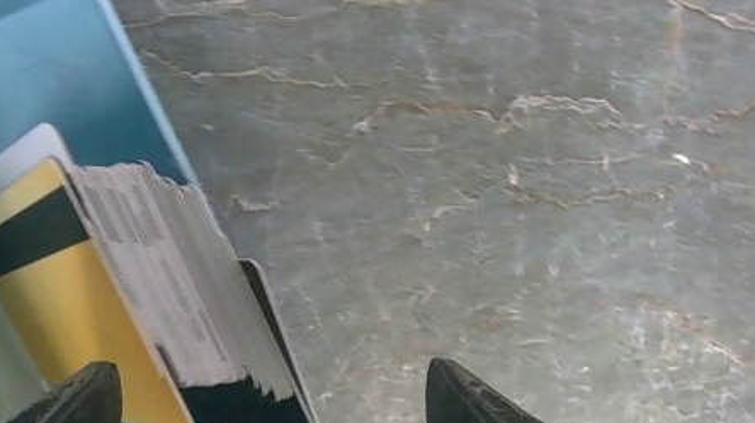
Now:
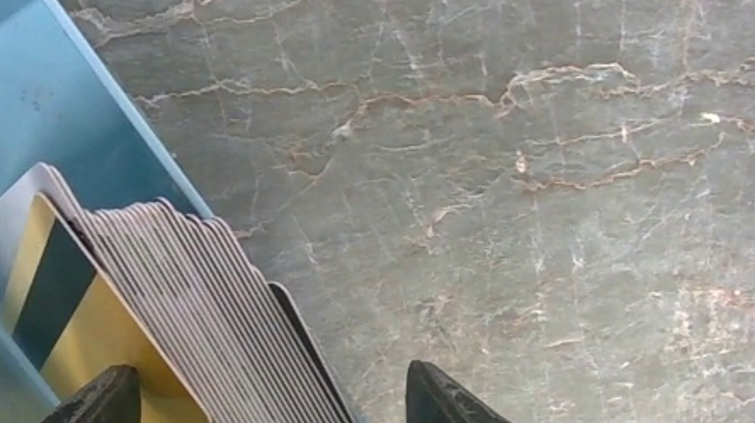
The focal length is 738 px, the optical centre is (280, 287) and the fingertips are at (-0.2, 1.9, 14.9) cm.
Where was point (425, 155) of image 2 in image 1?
[431, 158]
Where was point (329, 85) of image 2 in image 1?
[354, 85]
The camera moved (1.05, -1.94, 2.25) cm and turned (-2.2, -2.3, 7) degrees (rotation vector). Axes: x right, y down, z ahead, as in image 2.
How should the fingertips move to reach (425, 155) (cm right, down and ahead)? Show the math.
Match in image 1: (431, 158)
Lens distortion: small
Corrected for the turn = (431, 158) rotated by (2.2, 2.3, -7) degrees = (444, 108)
Disparity in y = 108 - 155 = -47 px
Pixels from centre = 108 - 287 = -179 px
Depth = (focal length × move down - pixels from centre × move ahead) / disparity = (738 × (-1.94) - (-179) × 2.25) / (-47) = (-1431.72 - (-402.75)) / (-47) = -1028.97 / (-47) = 21.9 cm
Right of the camera = (x - centre x) × depth / focal length = (425 - 280) × 21.9 / 738 = 4.3 cm
Down from the camera = (y - centre y) × depth / focal length = (155 - 287) × 21.9 / 738 = -3.9 cm
Offset = (right, down, depth) - fingertips = (4.3, -3.9, 21.9) - (-0.2, 1.9, 14.9) = (4.5, -5.8, 7.0) cm
Would the fingertips close on that exact spot? no
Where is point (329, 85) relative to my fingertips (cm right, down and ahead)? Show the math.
Match in image 1: (354, 85)
Lens distortion: small
Corrected for the turn = (354, 85) rotated by (2.2, 2.3, -7) degrees = (358, 44)
Disparity in y = 44 - 85 = -41 px
Pixels from centre = 44 - 287 = -243 px
Depth = (focal length × move down - pixels from centre × move ahead) / disparity = (738 × (-1.94) - (-243) × 2.25) / (-41) = (-1431.72 - (-546.75)) / (-41) = -884.97 / (-41) = 21.6 cm
Right of the camera = (x - centre x) × depth / focal length = (329 - 280) × 21.6 / 738 = 1.4 cm
Down from the camera = (y - centre y) × depth / focal length = (85 - 287) × 21.6 / 738 = -5.9 cm
Offset = (right, down, depth) - fingertips = (1.4, -5.9, 21.6) - (-0.2, 1.9, 14.9) = (1.6, -7.8, 6.7) cm
Would the fingertips close on that exact spot? no
